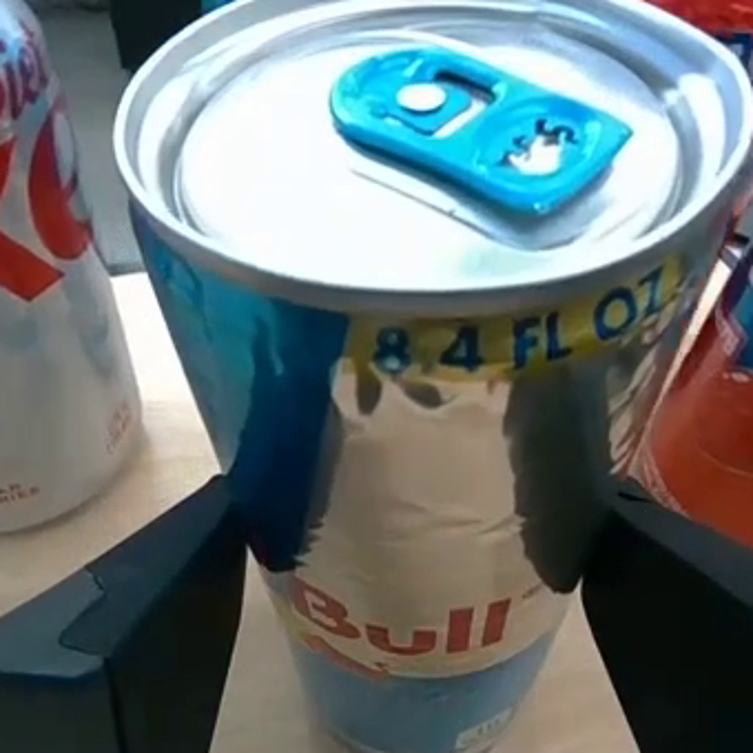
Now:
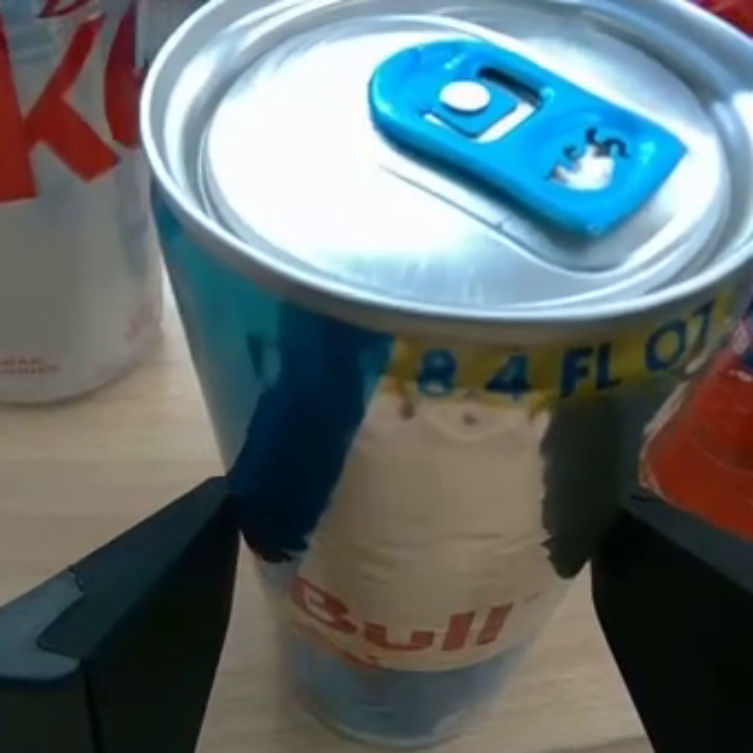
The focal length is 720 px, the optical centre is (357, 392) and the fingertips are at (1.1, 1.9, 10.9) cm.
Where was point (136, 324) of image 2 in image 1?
[114, 431]
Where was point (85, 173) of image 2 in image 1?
[27, 293]
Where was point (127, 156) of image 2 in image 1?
[71, 267]
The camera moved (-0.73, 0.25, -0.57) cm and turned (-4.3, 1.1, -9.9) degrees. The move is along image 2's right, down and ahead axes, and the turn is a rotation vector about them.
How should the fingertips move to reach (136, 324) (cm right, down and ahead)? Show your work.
Same point in image 1: (114, 431)
Lens distortion: small
Corrected for the turn = (114, 431) rotated by (4.3, -1.1, 9.9) degrees = (100, 333)
Parallax in x = 100 - 136 = -36 px
Pixels from centre = 100 - 357 = -257 px
Depth = (focal length * move right - pixels from centre * move ahead) / parallax = (720 * (-0.73) - (-257) * (-0.57)) / (-36) = (-525.6 - 146.49) / (-36) = -672.09 / (-36) = 18.7 cm
Right of the camera = (x - centre x) * depth / focal length = (136 - 357) * 18.7 / 720 = -5.7 cm
Down from the camera = (y - centre y) * depth / focal length = (324 - 392) * 18.7 / 720 = -1.8 cm
Offset = (right, down, depth) - fingertips = (-5.7, -1.8, 18.7) - (1.1, 1.9, 10.9) = (-6.8, -3.7, 7.8) cm
Between the fingers? no
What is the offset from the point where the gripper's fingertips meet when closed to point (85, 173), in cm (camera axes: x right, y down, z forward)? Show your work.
Same point in image 1: (27, 293)
Lens distortion: small
Corrected for the turn = (27, 293) rotated by (4.3, -1.1, 9.9) degrees = (32, 178)
Parallax in x = 32 - 85 = -53 px
Pixels from centre = 32 - 357 = -325 px
Depth = (focal length * move right - pixels from centre * move ahead) / parallax = (720 * (-0.73) - (-325) * (-0.57)) / (-53) = (-525.6 - 185.25) / (-53) = -710.85 / (-53) = 13.4 cm
Right of the camera = (x - centre x) * depth / focal length = (85 - 357) * 13.4 / 720 = -5.1 cm
Down from the camera = (y - centre y) * depth / focal length = (173 - 392) * 13.4 / 720 = -4.1 cm
Offset = (right, down, depth) - fingertips = (-5.1, -4.1, 13.4) - (1.1, 1.9, 10.9) = (-6.2, -6.0, 2.5) cm
Between the fingers? no
